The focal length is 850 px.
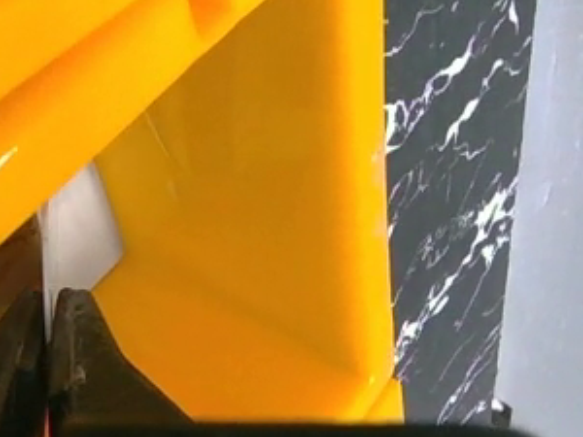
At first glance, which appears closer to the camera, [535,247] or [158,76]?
[158,76]

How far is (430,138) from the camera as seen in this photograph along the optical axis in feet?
1.227

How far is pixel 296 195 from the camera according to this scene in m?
0.149

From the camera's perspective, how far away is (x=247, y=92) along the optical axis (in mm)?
137

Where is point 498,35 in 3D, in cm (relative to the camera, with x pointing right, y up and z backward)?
(8.7, 8.0, -39.7)

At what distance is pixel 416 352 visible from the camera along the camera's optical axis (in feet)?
1.531

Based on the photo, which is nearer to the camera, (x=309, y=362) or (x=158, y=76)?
(x=158, y=76)

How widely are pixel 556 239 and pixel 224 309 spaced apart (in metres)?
0.398

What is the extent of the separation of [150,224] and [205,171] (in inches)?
1.27

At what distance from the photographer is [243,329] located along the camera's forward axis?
0.621 ft

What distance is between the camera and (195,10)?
91 millimetres

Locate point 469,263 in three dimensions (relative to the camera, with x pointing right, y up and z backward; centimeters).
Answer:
(9.0, -2.4, -48.1)

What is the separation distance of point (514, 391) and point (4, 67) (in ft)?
2.108

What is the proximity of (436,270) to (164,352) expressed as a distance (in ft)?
0.876

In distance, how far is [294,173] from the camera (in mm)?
145

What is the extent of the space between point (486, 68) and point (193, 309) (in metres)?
0.247

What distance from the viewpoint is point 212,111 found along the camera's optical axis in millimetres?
146

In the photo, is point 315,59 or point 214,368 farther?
point 214,368

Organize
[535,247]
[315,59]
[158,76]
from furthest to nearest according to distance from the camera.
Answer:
[535,247] → [315,59] → [158,76]

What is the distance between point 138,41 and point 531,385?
0.615 metres

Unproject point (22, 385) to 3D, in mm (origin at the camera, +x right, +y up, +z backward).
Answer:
(-31, -19, -93)

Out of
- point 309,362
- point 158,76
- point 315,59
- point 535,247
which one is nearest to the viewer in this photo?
point 158,76

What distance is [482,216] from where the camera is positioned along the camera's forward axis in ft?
1.548
